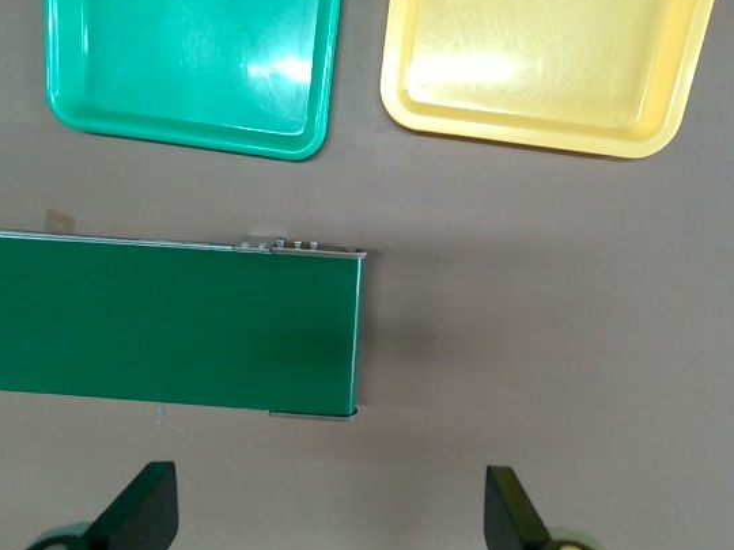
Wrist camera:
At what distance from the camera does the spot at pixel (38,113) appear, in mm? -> 500 millimetres
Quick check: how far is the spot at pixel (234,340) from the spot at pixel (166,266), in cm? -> 8.7 centimetres
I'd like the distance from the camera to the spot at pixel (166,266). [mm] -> 458 millimetres
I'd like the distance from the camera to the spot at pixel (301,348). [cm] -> 47.3 centimetres
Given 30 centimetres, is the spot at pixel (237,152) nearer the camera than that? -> No
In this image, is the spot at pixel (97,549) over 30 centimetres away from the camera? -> No
